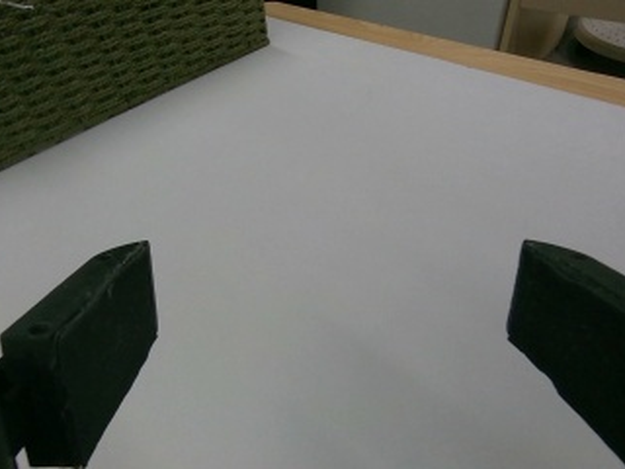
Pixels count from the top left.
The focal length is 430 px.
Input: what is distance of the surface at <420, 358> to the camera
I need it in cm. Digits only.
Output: 21.0
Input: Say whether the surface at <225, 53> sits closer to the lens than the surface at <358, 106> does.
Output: no
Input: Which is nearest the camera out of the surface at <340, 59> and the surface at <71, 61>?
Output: surface at <71, 61>
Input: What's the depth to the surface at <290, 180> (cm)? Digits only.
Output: 31.5
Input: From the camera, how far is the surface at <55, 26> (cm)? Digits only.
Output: 33.6
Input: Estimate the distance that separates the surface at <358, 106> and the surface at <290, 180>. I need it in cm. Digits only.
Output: 11.7
